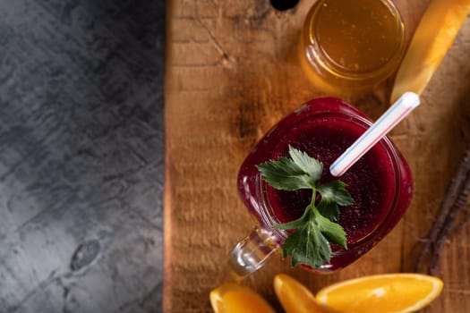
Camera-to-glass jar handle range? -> 393 millimetres.
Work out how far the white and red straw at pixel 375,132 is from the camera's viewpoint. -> 337 millimetres.
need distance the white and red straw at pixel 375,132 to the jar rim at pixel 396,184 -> 49 millimetres.
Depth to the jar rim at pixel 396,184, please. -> 377 millimetres.
